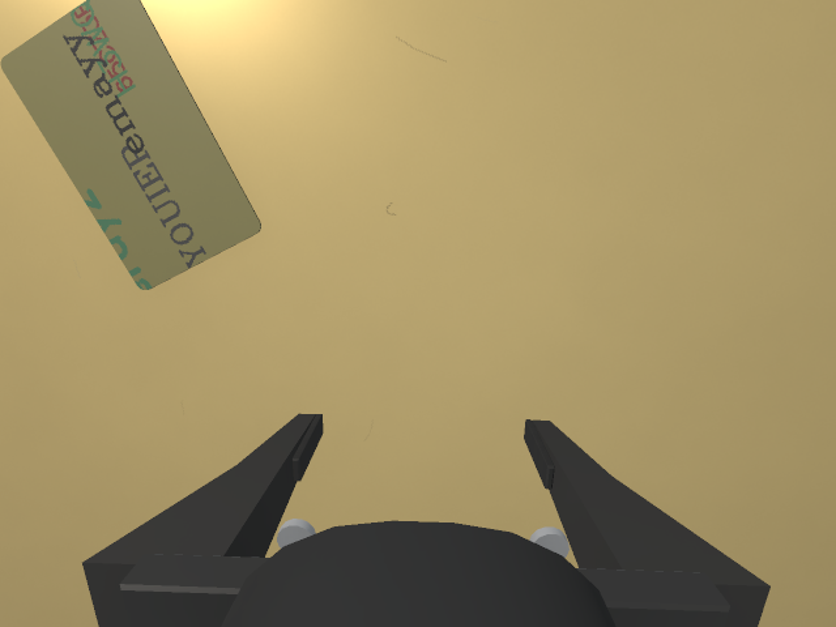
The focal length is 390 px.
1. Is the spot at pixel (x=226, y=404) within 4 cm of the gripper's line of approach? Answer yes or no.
no
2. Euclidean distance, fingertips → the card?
13.7 cm
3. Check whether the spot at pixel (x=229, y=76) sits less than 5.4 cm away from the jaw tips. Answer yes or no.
no
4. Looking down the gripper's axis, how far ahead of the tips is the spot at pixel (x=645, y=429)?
2.7 cm
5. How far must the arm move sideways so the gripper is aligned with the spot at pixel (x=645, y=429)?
right 8.4 cm
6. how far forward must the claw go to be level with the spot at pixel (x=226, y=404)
3.3 cm
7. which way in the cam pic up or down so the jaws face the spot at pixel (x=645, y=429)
down
